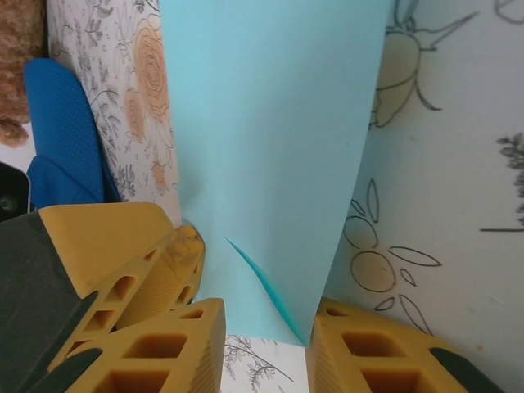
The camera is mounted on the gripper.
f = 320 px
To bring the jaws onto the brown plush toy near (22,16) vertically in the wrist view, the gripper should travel three inches up.
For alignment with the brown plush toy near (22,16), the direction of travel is left.
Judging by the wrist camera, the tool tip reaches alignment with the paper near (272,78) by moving up.
